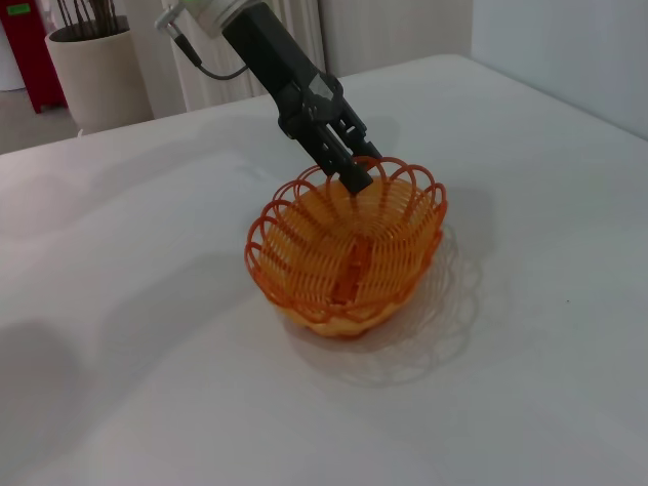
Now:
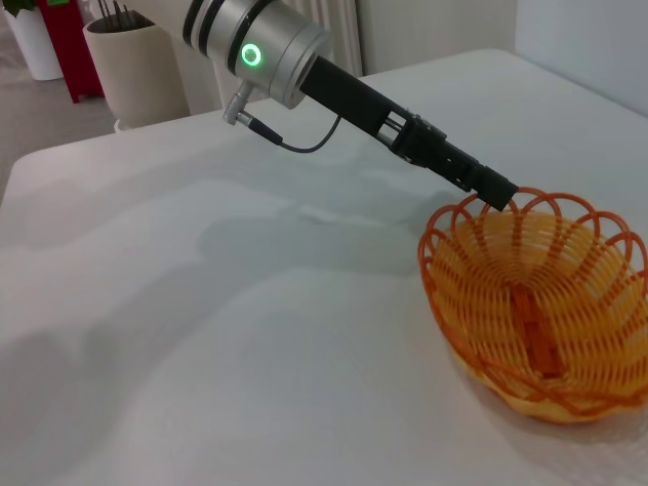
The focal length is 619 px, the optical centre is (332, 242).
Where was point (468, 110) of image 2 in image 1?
[424, 109]
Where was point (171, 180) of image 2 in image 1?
[134, 180]
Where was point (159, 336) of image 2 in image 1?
[122, 328]
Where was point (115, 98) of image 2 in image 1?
[78, 107]
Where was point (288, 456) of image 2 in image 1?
[250, 434]
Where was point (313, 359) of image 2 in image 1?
[274, 343]
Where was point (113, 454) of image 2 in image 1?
[77, 439]
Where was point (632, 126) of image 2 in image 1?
[578, 122]
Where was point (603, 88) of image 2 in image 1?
[552, 87]
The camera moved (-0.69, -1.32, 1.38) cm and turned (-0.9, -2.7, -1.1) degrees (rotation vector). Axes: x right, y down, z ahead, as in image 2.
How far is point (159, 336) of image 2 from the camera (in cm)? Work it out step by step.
Match in image 1: (122, 328)
Lens distortion: small
Corrected for the turn = (122, 328) rotated by (0.9, 2.7, 1.1) degrees = (153, 313)
Disparity in y = 313 − 336 = -23 px
Pixels from centre = 313 − 242 = 71 px
Depth = (focal length × move down − pixels from centre × move ahead) / disparity = (619 × (-1.32) − 71 × 1.38) / (-23) = (-817.08 − 97.98) / (-23) = -915.06 / (-23) = 39.8 cm
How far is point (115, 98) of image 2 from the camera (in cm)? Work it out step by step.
Match in image 1: (78, 107)
Lens distortion: small
Corrected for the turn = (78, 107) rotated by (0.9, 2.7, 1.1) degrees = (113, 95)
Disparity in y = 95 − 98 = -3 px, too small to triangulate
Estimated depth ≈ 170.2 cm
